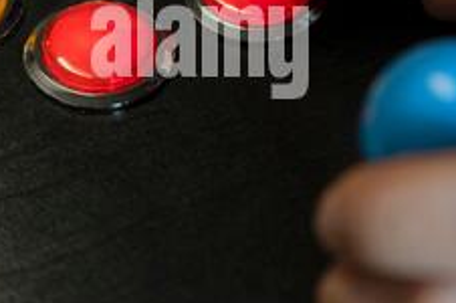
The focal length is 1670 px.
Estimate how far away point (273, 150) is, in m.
0.36
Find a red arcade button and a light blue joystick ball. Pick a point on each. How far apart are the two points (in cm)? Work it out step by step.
Red arcade button: at (93, 55), depth ≈ 37.3 cm
Light blue joystick ball: at (450, 99), depth ≈ 31.7 cm
Difference in the image plane ≈ 7.2 cm
Depth difference = 37.3 - 31.7 = 5.6 cm
Total distance = sqrt(difference in the image plane^2 + depth difference^2) = sqrt(7.2^2 + 5.6^2) = 9.1 cm
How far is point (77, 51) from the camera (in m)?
0.37
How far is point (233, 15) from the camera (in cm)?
38.5
